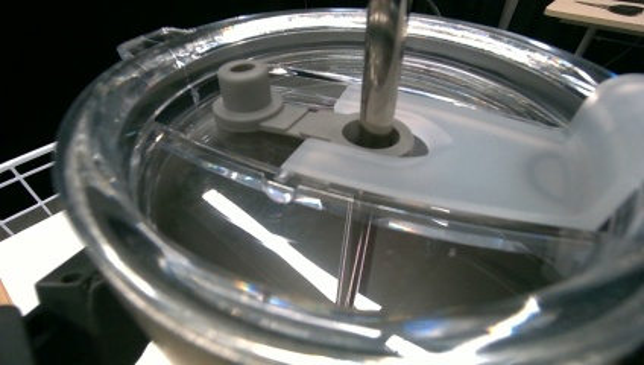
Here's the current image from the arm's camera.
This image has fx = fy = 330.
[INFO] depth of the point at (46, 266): 0.22 meters
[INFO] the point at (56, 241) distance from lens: 0.23 meters
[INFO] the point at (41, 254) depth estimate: 0.23 meters
